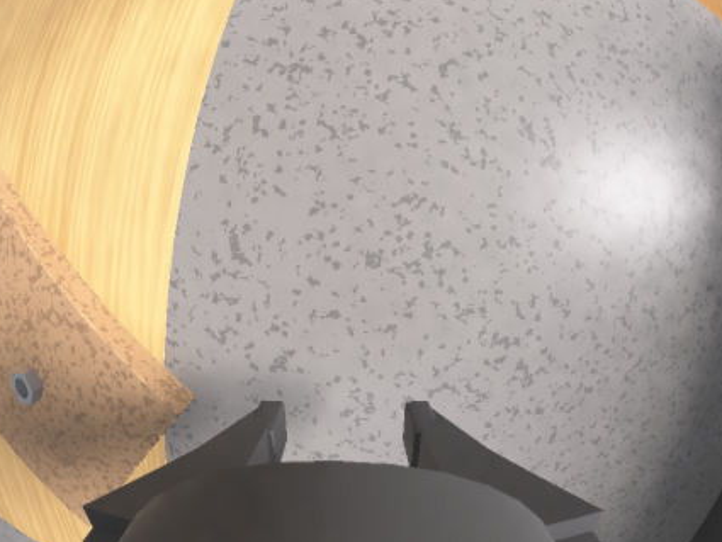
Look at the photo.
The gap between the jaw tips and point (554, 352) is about 114 millimeters.
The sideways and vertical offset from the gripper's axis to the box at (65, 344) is 144 millimeters to the left and 18 millimeters up.
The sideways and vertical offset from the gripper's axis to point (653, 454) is 216 millimeters to the right and 74 millimeters down.
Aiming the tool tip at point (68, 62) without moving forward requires 162 millimeters to the left and 178 millimeters up.
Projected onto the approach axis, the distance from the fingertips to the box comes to 24 millimeters.
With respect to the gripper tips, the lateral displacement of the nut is 174 millimeters to the left.
